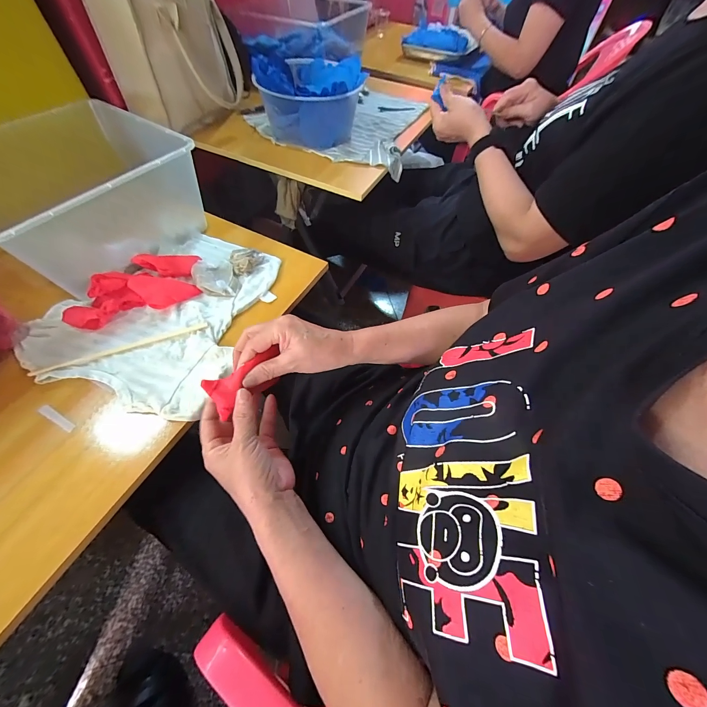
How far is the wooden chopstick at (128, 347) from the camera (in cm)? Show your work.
Edge pixels: (28, 376), (207, 326)
Real size ~ 26.2 cm
Apparent size = sqrt((207 - 28)**2 + (376 - 326)**2) = 186 px
Focal length ~ 300 px
Distance = focal length * real size / apparent size = 300 * 26.2 / 186 = 42.3 cm
